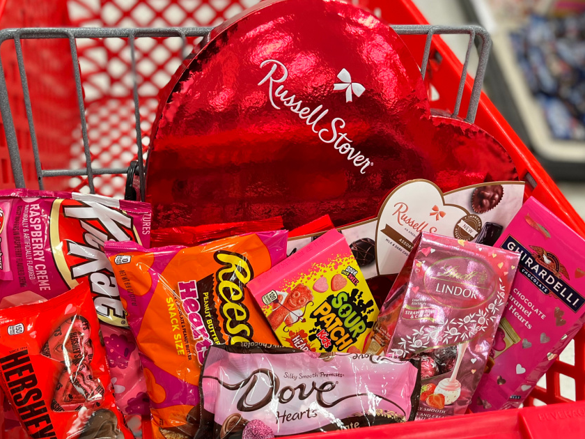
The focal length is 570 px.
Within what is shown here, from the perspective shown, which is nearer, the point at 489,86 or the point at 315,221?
the point at 315,221

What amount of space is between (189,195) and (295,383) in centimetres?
28

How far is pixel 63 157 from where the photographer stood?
1.38 meters

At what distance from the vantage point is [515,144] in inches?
35.0

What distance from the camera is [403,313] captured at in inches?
28.7

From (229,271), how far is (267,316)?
3.0 inches

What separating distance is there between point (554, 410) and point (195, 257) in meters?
0.43

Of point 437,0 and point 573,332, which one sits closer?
point 573,332

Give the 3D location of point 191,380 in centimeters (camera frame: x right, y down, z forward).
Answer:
(-13, 21, 73)

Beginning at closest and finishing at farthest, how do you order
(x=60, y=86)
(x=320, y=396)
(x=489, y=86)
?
(x=320, y=396) → (x=60, y=86) → (x=489, y=86)

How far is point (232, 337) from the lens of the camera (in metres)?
0.73

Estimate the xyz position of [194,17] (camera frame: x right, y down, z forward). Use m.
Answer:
(-0.23, -0.48, 1.34)

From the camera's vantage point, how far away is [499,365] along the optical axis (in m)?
0.79

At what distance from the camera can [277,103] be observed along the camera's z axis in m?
0.73

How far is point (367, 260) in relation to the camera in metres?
0.82

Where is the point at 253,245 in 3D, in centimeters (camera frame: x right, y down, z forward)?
(-5, 3, 74)

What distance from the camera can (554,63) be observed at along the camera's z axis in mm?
2398

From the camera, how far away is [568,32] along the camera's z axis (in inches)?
97.1

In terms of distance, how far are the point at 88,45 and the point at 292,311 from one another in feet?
3.30

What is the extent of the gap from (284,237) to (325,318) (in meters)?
0.12

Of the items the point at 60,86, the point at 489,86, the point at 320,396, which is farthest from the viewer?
the point at 489,86

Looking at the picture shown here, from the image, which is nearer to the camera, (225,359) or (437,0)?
(225,359)

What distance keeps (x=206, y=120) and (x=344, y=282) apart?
0.91ft
